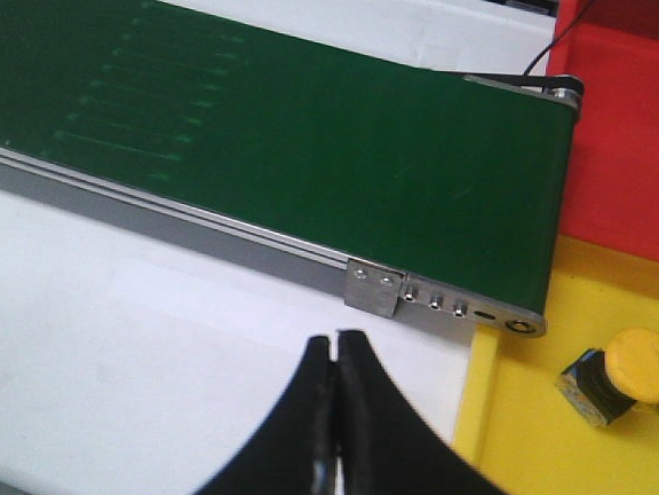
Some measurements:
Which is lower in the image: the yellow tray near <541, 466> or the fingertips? the yellow tray near <541, 466>
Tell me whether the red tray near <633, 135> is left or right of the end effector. right
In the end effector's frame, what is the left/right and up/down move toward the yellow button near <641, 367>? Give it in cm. right 15.2 cm; down 9.7 cm
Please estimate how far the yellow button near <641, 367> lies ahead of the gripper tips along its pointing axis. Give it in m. 0.147 m
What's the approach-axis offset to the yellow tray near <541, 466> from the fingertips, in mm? 166 mm
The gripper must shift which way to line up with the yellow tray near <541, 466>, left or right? right
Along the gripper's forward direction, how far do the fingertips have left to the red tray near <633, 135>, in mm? 349 mm
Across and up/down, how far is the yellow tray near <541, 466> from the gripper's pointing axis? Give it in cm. right 11.9 cm; down 18.0 cm
